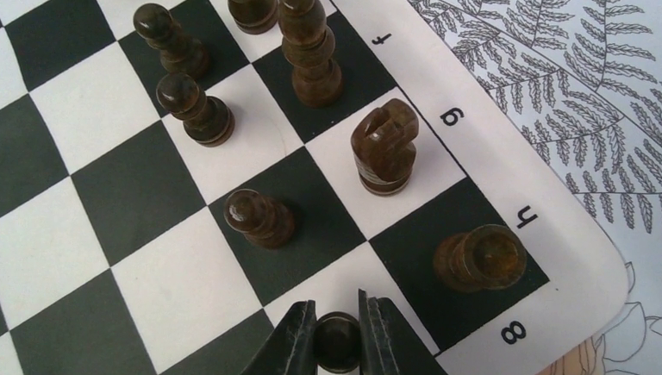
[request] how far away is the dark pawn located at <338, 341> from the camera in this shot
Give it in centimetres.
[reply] 9.0 cm
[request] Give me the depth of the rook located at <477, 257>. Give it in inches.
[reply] 3.1 in
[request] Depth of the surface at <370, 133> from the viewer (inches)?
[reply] 3.2 in
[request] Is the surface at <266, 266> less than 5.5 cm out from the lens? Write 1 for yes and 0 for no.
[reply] 0
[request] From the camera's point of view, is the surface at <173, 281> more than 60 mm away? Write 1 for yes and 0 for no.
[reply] 1
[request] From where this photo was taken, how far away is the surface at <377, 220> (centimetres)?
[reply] 11.3 cm
